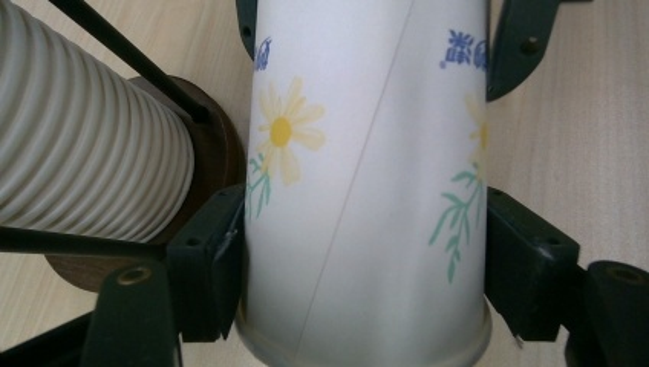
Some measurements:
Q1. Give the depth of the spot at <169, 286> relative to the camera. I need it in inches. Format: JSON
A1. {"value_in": 2.5}

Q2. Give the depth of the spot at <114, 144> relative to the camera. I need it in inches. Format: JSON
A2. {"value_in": 4.3}

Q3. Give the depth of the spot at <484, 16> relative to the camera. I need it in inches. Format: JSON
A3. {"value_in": 2.3}

